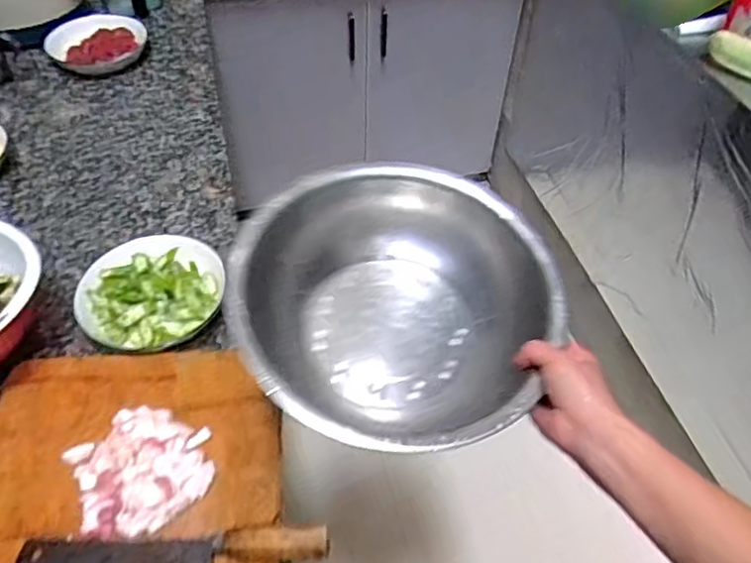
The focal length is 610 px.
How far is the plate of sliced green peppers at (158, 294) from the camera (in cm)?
74.1
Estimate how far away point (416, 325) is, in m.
0.488
